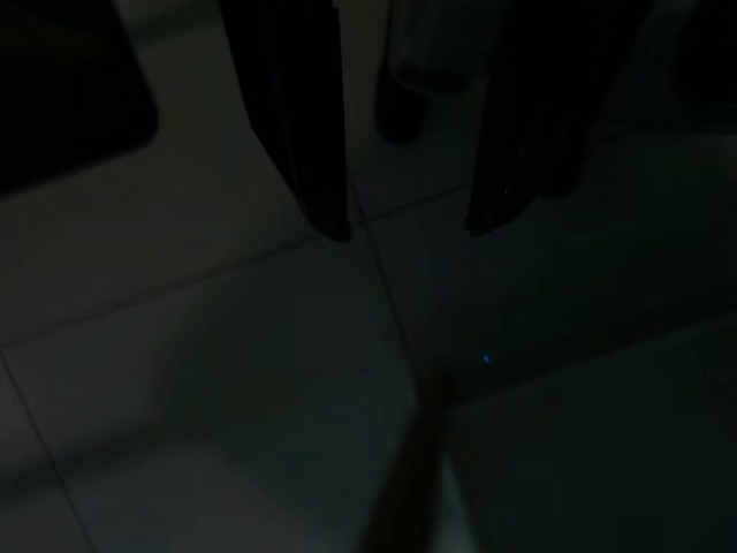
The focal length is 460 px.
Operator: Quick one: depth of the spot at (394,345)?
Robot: 65.6 cm
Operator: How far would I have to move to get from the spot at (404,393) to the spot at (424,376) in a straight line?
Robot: 3.8 cm
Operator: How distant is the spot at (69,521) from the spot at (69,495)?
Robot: 4.1 cm
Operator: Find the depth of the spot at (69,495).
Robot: 71.1 cm
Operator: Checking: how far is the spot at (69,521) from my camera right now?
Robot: 71.3 cm
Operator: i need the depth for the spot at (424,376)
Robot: 65.7 cm
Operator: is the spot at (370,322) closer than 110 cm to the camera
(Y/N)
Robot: Y
